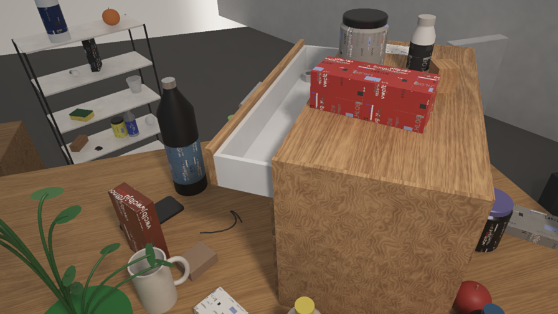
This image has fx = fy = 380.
[INFO] closer: the bottle near 421,44 or the box near 374,93: The box.
[INFO] closer: the spot at pixel 146,168 or the spot at pixel 312,260: The spot at pixel 312,260.
[INFO] closer: the spot at pixel 547,222 or the spot at pixel 218,296: The spot at pixel 218,296.
